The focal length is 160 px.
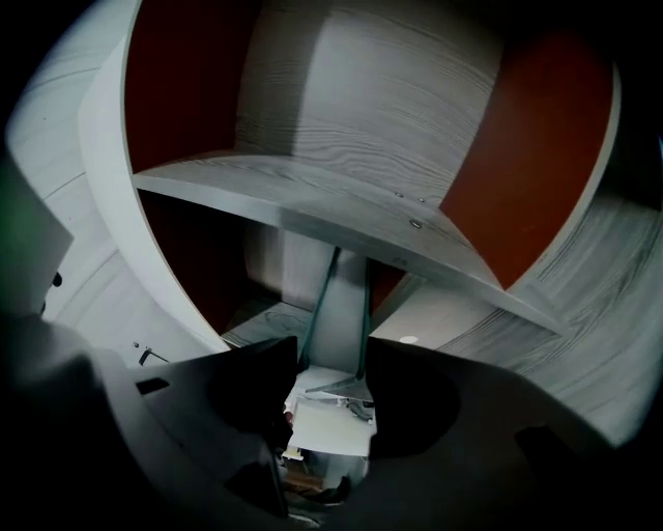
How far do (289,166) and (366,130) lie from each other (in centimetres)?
8.5

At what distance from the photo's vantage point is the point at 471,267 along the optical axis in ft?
0.223

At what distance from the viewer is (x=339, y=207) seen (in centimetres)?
7.2

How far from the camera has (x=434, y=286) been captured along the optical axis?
9.02 inches

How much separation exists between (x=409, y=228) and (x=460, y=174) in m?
0.127

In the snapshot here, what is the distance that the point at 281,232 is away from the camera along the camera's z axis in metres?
0.229

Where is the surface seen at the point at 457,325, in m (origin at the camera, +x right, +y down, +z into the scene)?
(0.284, 0.138, 0.285)

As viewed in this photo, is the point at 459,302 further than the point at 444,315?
No

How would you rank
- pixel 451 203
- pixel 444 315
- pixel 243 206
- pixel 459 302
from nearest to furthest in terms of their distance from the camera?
pixel 243 206 < pixel 451 203 < pixel 459 302 < pixel 444 315

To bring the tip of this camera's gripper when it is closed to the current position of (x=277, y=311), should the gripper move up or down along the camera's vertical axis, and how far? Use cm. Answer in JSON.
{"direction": "down", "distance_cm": 5.5}

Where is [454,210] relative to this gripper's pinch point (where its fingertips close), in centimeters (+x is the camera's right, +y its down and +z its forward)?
(12.9, -10.7, 2.1)

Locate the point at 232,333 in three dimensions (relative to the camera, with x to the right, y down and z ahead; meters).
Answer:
(-0.203, 0.142, 0.273)

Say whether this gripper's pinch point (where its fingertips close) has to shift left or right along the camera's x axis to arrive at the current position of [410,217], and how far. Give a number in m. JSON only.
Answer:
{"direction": "right", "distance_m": 0.060}

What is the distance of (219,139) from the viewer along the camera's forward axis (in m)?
0.126

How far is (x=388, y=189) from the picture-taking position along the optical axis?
0.511ft

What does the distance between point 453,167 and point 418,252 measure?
0.147 m

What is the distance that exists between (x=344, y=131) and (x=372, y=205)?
0.107 metres

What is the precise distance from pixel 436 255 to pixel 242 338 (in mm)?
346

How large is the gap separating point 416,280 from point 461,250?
0.145 feet

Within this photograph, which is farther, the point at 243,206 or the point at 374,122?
the point at 374,122

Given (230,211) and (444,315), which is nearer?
(230,211)

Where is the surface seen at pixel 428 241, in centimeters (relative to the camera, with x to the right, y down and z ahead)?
(5.0, -1.2, 7.3)

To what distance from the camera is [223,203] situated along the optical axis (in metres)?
0.062

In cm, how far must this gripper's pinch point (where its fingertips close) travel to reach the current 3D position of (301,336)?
23.6

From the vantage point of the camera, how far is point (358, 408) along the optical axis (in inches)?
30.80

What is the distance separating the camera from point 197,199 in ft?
0.205

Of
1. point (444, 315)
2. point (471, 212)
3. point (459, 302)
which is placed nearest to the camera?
point (471, 212)
